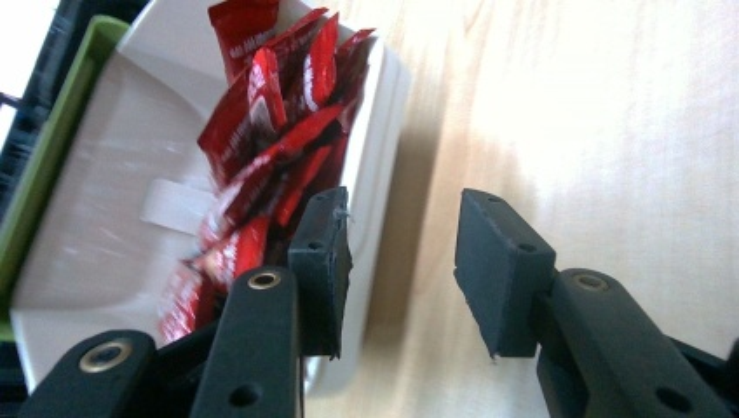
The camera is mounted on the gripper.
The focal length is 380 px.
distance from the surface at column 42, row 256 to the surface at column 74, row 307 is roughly 2.9 centimeters
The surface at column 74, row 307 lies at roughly 18.3 centimeters from the camera.
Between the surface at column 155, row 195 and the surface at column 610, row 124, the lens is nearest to the surface at column 610, row 124.
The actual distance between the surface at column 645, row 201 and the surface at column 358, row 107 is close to 9.4 centimeters.
